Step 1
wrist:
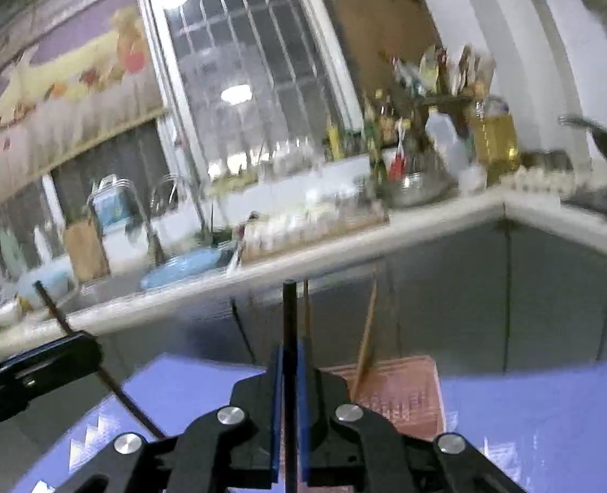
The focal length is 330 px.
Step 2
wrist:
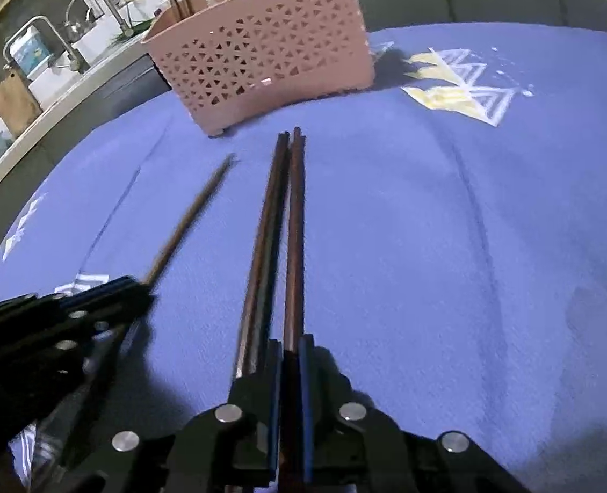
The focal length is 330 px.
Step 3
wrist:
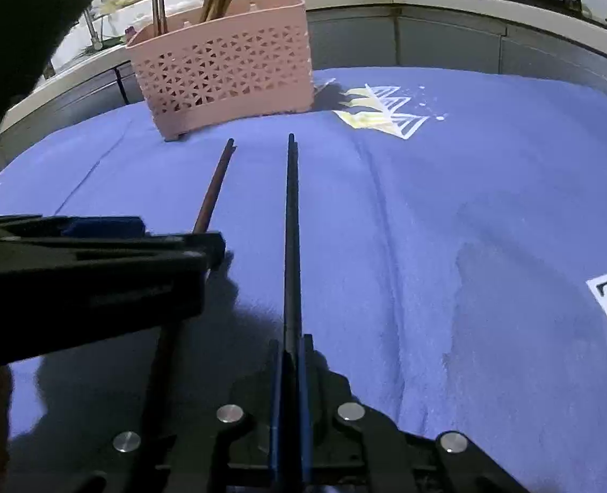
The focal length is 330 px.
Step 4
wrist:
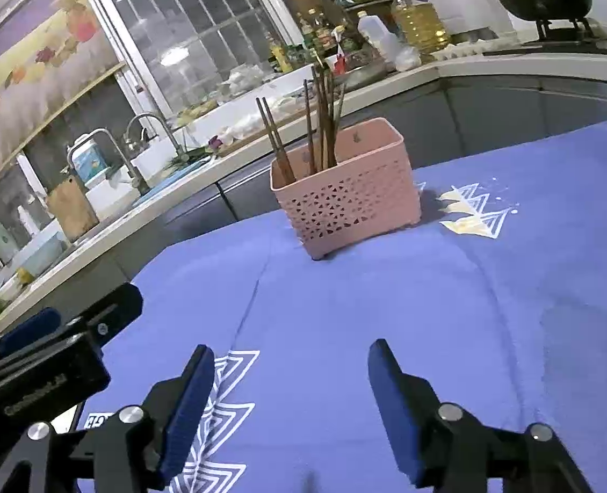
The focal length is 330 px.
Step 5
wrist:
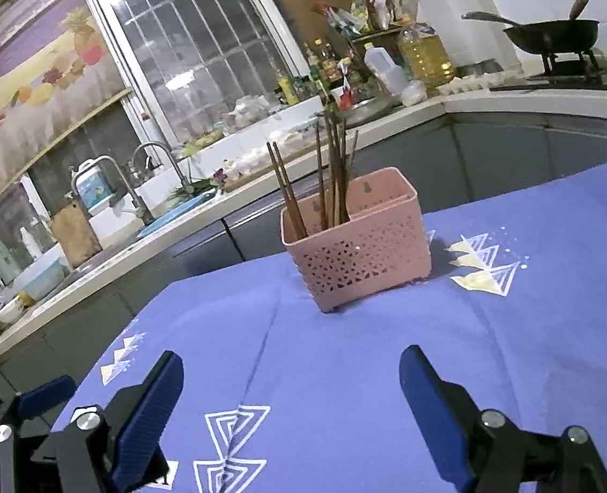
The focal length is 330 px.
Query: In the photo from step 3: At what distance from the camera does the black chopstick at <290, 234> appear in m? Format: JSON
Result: {"value_m": 0.17}
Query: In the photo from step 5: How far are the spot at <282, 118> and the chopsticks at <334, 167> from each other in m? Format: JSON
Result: {"value_m": 1.01}
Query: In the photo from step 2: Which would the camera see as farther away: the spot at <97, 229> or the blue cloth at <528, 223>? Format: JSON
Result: {"value": "spot at <97, 229>"}
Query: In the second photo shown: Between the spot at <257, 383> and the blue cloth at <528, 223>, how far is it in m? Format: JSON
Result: {"value_m": 0.13}
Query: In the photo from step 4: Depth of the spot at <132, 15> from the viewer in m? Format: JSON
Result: {"value_m": 1.18}
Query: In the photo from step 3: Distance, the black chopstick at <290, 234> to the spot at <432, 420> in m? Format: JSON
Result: {"value_m": 0.11}
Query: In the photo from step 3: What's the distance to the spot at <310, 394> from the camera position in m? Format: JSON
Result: {"value_m": 0.09}
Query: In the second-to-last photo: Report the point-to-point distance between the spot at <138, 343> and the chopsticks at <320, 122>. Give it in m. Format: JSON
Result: {"value_m": 0.41}
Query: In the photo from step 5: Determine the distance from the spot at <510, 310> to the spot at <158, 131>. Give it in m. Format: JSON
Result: {"value_m": 1.45}
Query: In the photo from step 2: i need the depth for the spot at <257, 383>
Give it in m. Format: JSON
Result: {"value_m": 0.09}
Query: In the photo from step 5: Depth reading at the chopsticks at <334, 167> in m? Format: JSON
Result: {"value_m": 0.42}
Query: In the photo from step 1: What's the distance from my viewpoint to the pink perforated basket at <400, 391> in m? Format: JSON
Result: {"value_m": 0.31}
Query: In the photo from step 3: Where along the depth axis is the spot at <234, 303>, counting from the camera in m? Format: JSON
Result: {"value_m": 0.15}
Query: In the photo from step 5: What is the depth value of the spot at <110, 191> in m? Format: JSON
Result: {"value_m": 1.26}
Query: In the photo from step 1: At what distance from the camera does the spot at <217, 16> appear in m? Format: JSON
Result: {"value_m": 1.27}
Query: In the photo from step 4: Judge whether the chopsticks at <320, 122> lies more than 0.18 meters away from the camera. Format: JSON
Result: {"value": true}
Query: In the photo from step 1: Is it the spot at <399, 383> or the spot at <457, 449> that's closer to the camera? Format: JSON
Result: {"value": "spot at <457, 449>"}
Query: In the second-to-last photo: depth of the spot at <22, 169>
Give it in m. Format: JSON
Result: {"value_m": 1.17}
